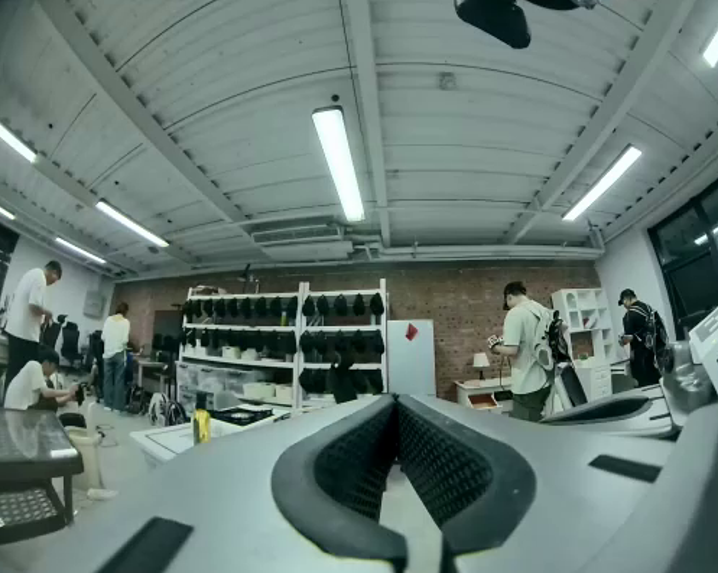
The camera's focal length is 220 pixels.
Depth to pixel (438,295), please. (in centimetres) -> 309.4 centimetres
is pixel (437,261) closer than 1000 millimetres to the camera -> no
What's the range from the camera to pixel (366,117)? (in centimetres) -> 136.2 centimetres
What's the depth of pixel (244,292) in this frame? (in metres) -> 3.182 metres
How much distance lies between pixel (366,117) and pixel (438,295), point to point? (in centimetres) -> 248.3 centimetres
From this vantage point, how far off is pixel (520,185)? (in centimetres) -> 197.8 centimetres
